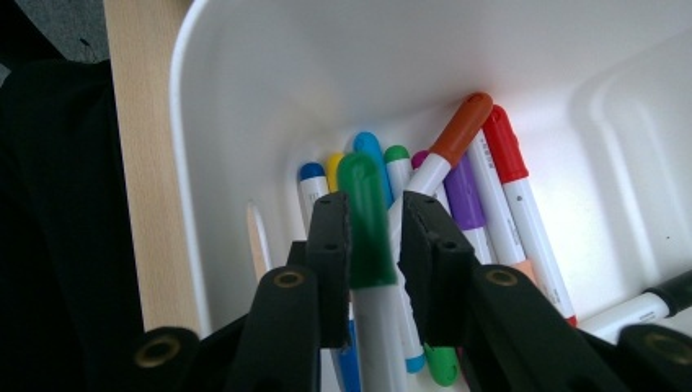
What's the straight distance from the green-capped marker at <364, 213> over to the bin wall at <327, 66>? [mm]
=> Roughly 60 millimeters.
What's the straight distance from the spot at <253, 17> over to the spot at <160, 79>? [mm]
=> Roughly 165 millimeters.
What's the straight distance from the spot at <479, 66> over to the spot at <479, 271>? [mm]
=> Roughly 125 millimeters.
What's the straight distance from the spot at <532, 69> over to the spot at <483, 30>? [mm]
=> Roughly 66 millimeters.
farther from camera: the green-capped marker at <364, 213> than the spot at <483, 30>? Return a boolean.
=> False
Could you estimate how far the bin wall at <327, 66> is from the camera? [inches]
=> Close to 5.2 inches.
